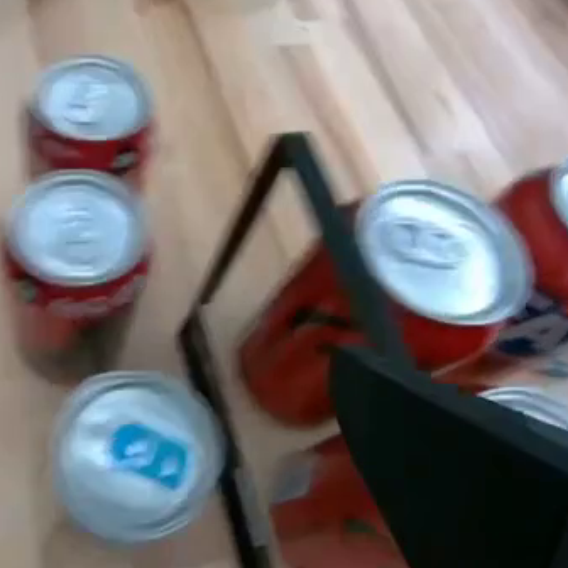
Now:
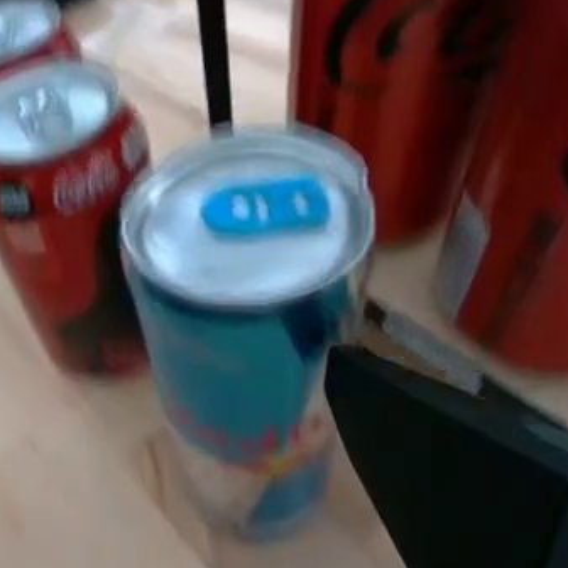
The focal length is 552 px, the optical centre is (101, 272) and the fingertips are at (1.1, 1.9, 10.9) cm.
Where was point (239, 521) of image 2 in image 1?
[75, 525]
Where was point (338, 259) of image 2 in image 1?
[165, 518]
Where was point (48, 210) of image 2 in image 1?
[44, 307]
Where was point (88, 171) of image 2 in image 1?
[83, 302]
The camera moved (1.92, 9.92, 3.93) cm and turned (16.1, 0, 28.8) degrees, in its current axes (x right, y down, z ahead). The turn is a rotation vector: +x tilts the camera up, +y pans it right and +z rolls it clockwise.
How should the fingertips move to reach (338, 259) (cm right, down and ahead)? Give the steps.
Match in image 1: (165, 518)
Lens distortion: small
Corrected for the turn = (165, 518) rotated by (-16.1, 0, -28.8) degrees = (349, 651)
Disparity in y = 651 - 259 = 392 px
Pixels from centre = 651 - 272 = 379 px
Depth = (focal length × move down - pixels from centre × move ahead) / disparity = (552 × 9.92 - 379 × 3.93) / 392 = (5475.84 - 1489.47) / 392 = 3986.37 / 392 = 10.2 cm
Right of the camera = (x - centre x) × depth / focal length = (338 - 101) × 10.2 / 552 = 4.4 cm
Down from the camera = (y - centre y) × depth / focal length = (259 - 272) × 10.2 / 552 = -0.2 cm
From the fingertips = (right, down, depth) - fingertips = (4.4, -0.2, 10.2) - (1.1, 1.9, 10.9) = (3.3, -2.1, -0.7) cm
Between the fingers? no
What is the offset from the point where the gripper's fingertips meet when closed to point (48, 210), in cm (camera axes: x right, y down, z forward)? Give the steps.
Match in image 1: (44, 307)
Lens distortion: small
Corrected for the turn = (44, 307) rotated by (-16.1, 0, -28.8) degrees = (106, 489)
Disparity in y = 489 - 210 = 279 px
Pixels from centre = 489 - 272 = 217 px
Depth = (focal length × move down - pixels from centre × move ahead) / disparity = (552 × 9.92 - 217 × 3.93) / 279 = (5475.84 - 852.81) / 279 = 4623.03 / 279 = 16.6 cm
Right of the camera = (x - centre x) × depth / focal length = (48 - 101) × 16.6 / 552 = -1.6 cm
Down from the camera = (y - centre y) × depth / focal length = (210 - 272) × 16.6 / 552 = -1.9 cm
From the fingertips = (right, down, depth) - fingertips = (-1.6, -1.9, 16.6) - (1.1, 1.9, 10.9) = (-2.7, -3.8, 5.7) cm
Between the fingers? no
